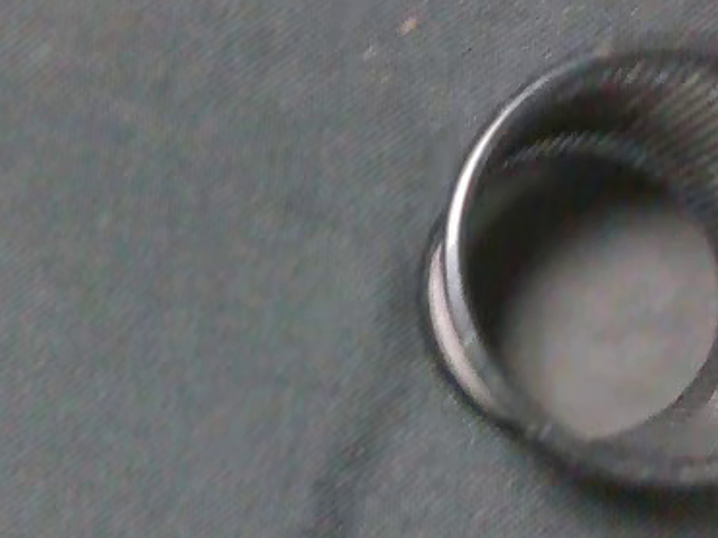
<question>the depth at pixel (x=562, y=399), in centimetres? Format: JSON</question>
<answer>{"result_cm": 32.0}</answer>
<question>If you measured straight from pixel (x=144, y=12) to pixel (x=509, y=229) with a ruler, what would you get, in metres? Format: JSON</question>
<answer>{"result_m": 0.118}</answer>
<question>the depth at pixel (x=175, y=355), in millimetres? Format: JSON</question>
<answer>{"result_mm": 320}</answer>
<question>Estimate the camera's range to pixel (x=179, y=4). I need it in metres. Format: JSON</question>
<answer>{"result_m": 0.330}</answer>
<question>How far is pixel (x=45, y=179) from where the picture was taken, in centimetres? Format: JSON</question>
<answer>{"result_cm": 32.4}</answer>
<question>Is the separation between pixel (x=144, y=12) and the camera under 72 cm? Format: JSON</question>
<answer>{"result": true}</answer>
